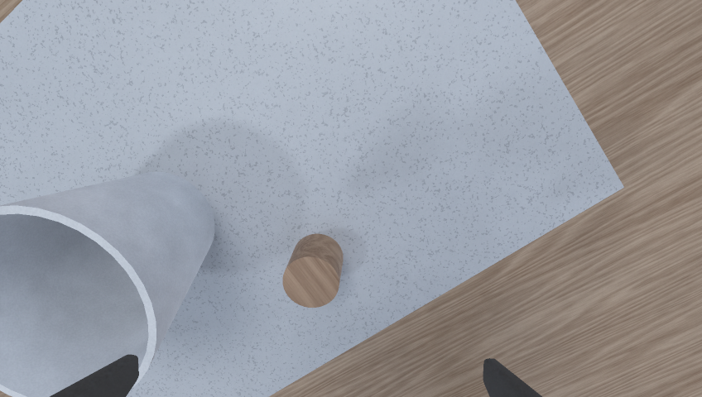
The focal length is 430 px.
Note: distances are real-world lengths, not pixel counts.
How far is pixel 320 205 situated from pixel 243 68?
0.083 m

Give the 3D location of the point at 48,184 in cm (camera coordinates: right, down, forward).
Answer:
(-17.2, -0.8, 24.6)

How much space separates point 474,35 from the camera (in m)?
0.210

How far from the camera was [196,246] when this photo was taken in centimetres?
21.1

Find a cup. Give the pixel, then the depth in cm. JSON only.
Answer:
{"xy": [84, 287], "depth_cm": 21.8}

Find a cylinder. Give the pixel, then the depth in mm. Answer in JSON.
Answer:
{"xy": [314, 271], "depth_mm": 220}

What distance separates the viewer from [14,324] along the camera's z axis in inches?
7.26

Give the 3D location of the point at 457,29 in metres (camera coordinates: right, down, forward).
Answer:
(0.052, -0.082, 0.210)

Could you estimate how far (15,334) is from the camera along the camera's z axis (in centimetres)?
18.3

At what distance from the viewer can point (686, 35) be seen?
8.13 inches

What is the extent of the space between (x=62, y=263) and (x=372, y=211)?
0.158 meters

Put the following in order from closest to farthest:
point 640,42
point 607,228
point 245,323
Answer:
point 640,42, point 607,228, point 245,323

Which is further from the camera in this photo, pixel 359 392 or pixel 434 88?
pixel 359 392

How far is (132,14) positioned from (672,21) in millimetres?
261

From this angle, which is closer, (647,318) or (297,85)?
(297,85)

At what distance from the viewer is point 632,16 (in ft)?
0.673

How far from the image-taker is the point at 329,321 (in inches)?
10.39

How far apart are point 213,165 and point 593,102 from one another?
20.1cm

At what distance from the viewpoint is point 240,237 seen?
0.250 m
